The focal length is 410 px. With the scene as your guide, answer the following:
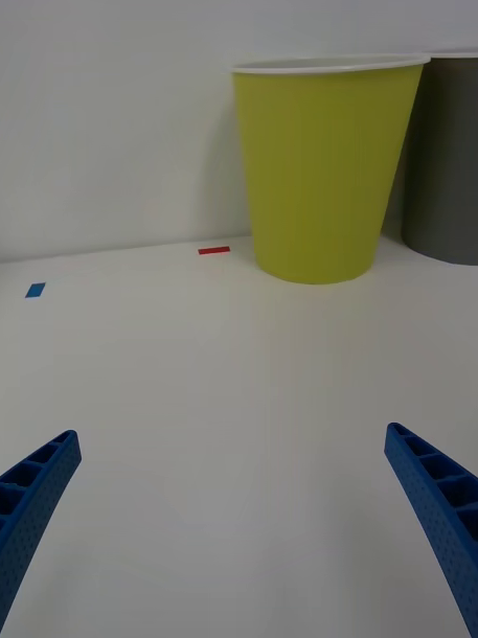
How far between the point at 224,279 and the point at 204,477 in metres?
0.290

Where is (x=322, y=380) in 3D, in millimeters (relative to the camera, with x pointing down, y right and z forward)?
(54, 73, 361)

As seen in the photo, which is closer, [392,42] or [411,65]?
[411,65]

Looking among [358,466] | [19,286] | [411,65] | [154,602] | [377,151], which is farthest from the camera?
[19,286]

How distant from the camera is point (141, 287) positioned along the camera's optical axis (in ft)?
1.700

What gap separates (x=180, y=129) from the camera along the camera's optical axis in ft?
1.785

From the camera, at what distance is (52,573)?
0.751ft

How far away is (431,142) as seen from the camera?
1.572 ft

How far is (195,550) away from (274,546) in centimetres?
4.6

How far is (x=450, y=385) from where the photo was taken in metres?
0.346

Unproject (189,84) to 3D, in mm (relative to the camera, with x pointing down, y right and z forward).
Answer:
(-296, -62, 517)

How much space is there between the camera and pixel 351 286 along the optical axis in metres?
0.496

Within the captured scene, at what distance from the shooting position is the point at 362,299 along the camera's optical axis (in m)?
0.470

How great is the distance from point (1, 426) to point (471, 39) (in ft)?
2.310

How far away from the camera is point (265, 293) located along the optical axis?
49.1 cm

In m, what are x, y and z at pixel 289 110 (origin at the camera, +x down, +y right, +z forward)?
(-0.196, 0.047, 0.386)

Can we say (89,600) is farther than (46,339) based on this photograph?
No

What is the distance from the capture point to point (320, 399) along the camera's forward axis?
341mm

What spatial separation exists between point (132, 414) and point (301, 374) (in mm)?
150

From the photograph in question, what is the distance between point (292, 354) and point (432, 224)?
0.281m

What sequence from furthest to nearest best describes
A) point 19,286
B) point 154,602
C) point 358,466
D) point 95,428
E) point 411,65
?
point 19,286
point 411,65
point 95,428
point 358,466
point 154,602

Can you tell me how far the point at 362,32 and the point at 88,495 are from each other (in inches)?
23.36
